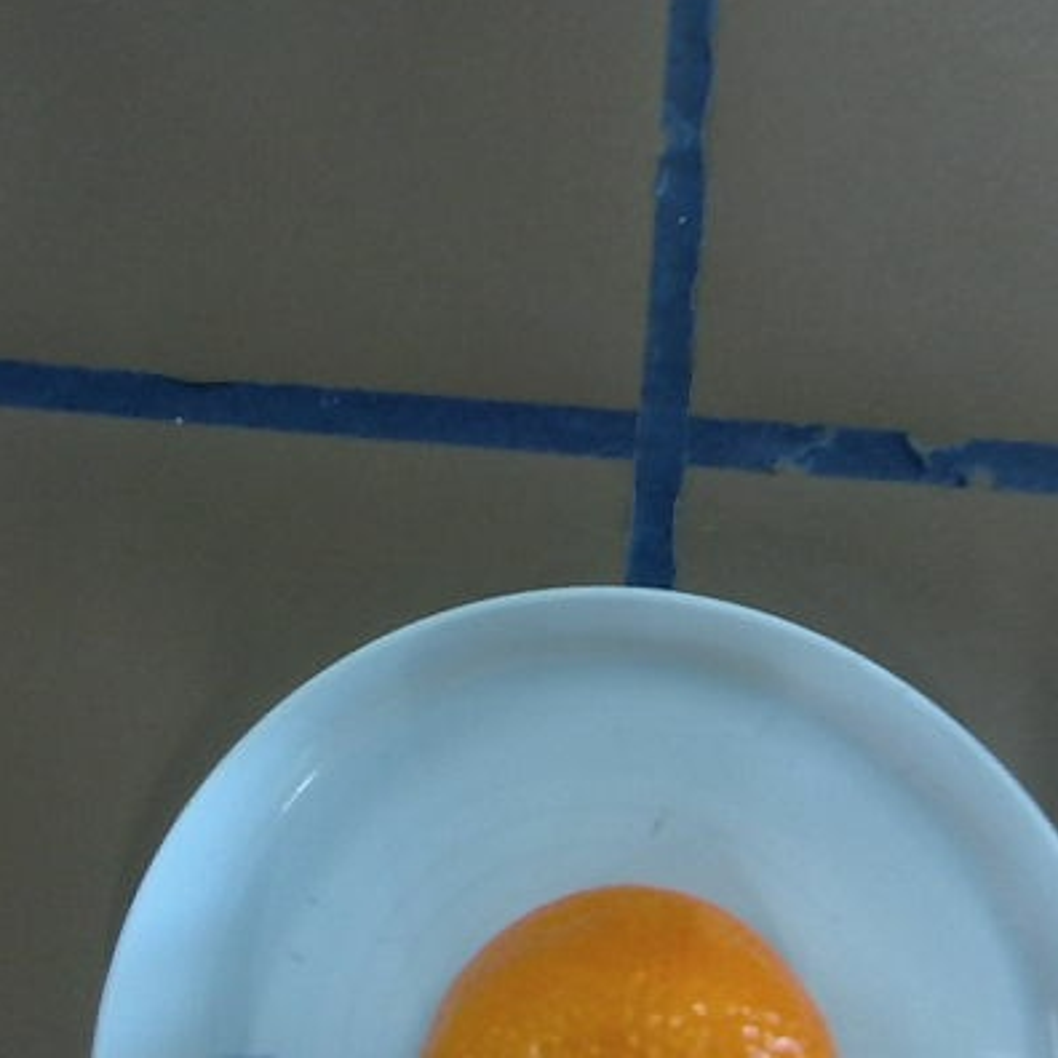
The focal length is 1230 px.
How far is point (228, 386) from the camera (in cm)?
25.1
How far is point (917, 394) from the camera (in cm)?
23.4
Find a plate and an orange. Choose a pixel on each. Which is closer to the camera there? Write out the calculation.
Plate: at (514, 752), depth ≈ 23.0 cm
Orange: at (629, 971), depth ≈ 20.1 cm
Comparison: 20.1 < 23.0
Closer to the camera: orange
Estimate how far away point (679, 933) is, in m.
0.212
